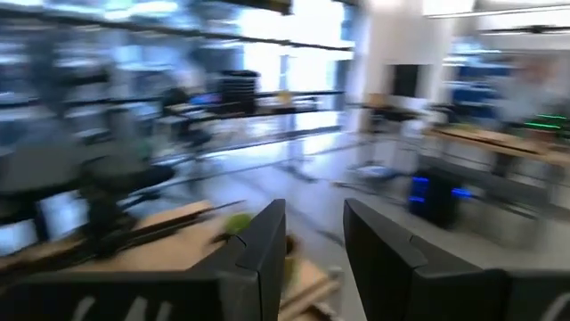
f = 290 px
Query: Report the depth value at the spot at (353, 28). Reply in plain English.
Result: Approximately 4.98m.
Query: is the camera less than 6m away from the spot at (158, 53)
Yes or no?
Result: yes
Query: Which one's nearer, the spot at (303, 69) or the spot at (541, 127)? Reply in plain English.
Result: The spot at (541, 127) is nearer.
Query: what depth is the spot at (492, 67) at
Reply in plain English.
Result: About 3.75m from the camera.
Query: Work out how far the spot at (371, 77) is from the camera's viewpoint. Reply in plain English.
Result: Somewhere near 5.00m.
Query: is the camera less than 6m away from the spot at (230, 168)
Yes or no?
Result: yes
